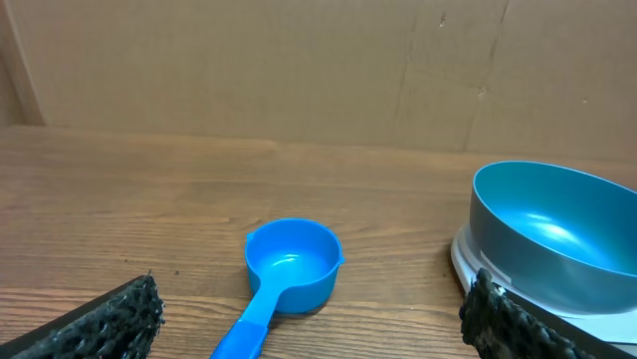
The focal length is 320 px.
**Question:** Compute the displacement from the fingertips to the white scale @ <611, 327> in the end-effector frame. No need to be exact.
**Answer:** 25 cm right, 16 cm down, 12 cm forward

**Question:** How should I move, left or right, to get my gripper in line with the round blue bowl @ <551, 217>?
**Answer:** right

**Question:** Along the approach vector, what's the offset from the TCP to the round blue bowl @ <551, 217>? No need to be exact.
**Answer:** 23 cm

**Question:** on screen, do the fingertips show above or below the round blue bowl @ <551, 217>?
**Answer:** below

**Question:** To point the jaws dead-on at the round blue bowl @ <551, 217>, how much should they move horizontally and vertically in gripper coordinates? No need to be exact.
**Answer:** 26 cm right, 12 cm down

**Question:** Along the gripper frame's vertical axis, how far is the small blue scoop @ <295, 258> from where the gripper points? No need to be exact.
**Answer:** 15 cm down

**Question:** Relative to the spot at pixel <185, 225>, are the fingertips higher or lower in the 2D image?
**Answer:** lower

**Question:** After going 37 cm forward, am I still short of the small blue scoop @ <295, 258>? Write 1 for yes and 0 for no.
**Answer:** 0

